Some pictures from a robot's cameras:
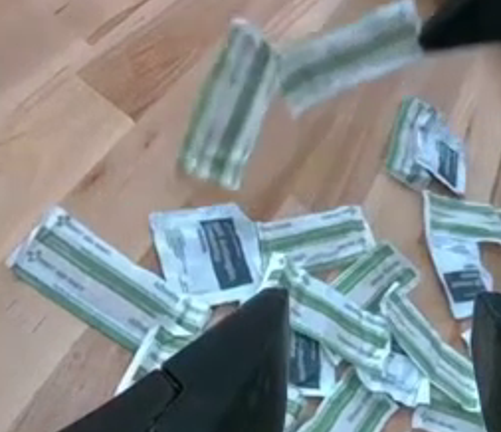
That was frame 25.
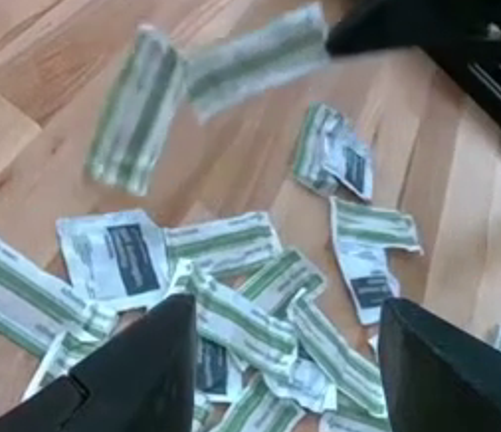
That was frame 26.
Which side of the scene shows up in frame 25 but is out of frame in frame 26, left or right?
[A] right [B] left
B
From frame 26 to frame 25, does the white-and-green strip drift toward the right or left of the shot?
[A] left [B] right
B
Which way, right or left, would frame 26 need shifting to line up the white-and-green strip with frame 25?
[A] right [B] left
A
